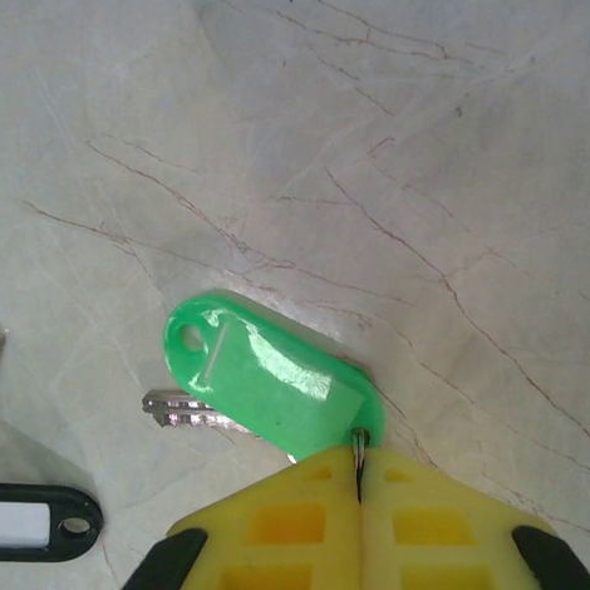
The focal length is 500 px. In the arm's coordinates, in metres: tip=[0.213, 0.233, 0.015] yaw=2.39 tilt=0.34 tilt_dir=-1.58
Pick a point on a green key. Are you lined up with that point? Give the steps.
Green key: pixel (269, 377)
Spot straight below the gripper: (365, 458)
Error right in the picture ≈ -0.018 m
Error up in the picture ≈ 0.018 m
Picture right, in the arm's axes = (cos(yaw), sin(yaw)) = (cos(2.39), sin(2.39)) = (-0.731, 0.683)
Picture up, in the arm's axes = (-sin(yaw), cos(yaw)) = (-0.683, -0.731)
Move = error right × picture right + error up × picture up = -0.018 × (-0.731, 0.683) + 0.018 × (-0.683, -0.731) = (0.001, -0.025) m
New position = tip + move = (0.213, 0.233) + (0.001, -0.025) = (0.214, 0.208) m
Distance to move = √(0.001² + (-0.025)²) = 0.025 m
Lined up (within 0.02 m)? 0.025 ≥ 0.02, so no
